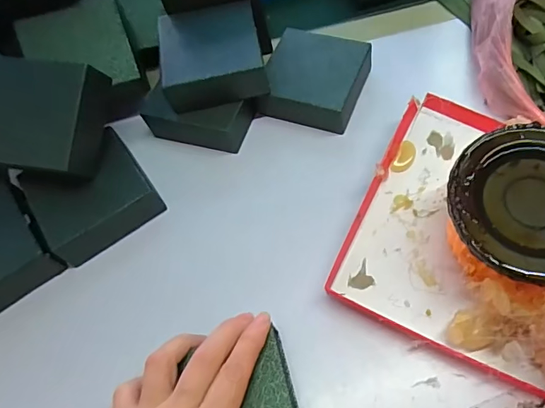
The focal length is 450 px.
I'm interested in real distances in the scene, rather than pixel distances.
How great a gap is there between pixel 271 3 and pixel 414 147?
0.896 feet

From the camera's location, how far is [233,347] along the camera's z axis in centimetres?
30.8

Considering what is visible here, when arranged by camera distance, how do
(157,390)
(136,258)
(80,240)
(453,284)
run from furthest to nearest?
(136,258), (80,240), (453,284), (157,390)

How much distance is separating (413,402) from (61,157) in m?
0.329

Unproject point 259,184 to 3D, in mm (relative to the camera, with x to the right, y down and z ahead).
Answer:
(-11, -19, 439)

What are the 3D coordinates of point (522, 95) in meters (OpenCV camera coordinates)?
(0.227, -0.099, 0.383)

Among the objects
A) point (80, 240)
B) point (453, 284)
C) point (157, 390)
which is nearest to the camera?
point (157, 390)

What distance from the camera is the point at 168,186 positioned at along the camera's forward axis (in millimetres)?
440

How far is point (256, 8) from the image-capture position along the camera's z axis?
1.447ft

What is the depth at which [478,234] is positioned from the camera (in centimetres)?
28.1

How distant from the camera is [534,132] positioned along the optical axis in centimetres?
30.1

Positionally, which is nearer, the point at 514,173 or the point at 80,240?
the point at 514,173

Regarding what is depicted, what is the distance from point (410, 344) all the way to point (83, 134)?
0.312m

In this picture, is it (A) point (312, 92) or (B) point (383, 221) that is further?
(A) point (312, 92)

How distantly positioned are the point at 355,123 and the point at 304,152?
0.058 meters

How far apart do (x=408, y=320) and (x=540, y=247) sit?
112 mm

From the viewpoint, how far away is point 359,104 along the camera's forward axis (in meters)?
0.446

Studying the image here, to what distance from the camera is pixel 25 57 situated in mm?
439

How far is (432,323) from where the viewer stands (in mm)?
331

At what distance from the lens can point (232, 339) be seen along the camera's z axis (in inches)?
12.31

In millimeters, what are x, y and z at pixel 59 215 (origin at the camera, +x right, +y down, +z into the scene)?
(-173, 10, 400)

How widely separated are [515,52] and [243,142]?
0.278 m

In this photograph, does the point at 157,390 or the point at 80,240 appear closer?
the point at 157,390
